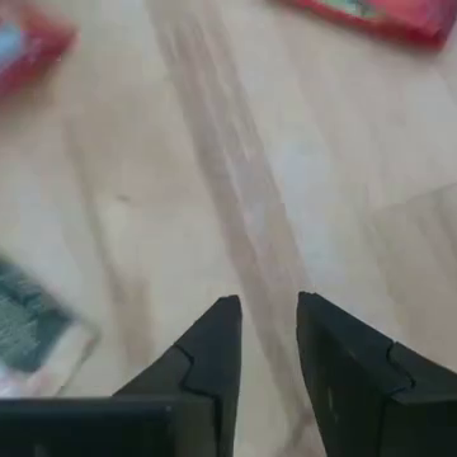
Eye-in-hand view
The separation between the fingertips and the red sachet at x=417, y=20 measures 111 millimetres.
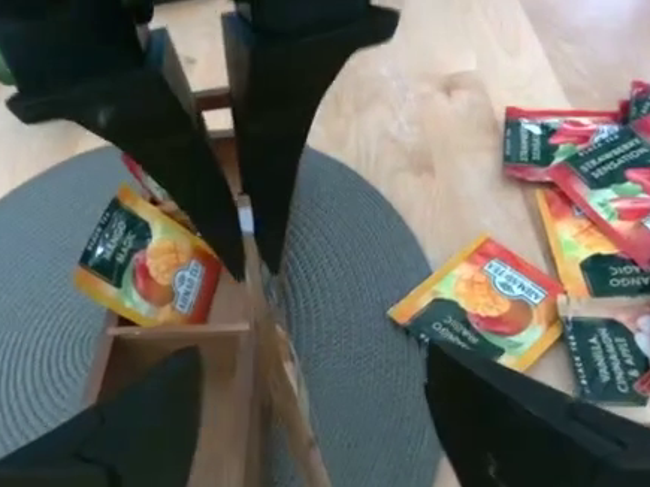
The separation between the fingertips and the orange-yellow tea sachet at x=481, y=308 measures 165 millimetres.
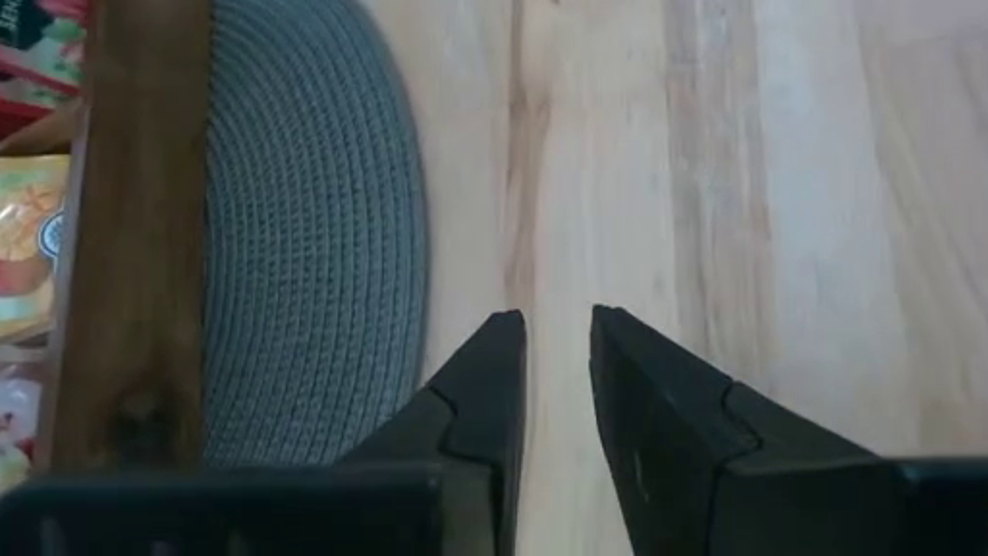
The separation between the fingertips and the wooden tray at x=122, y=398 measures 153 millimetres.
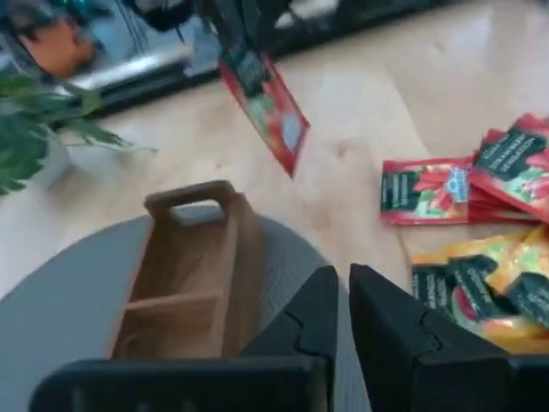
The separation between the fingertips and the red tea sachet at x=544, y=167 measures 195 millimetres.
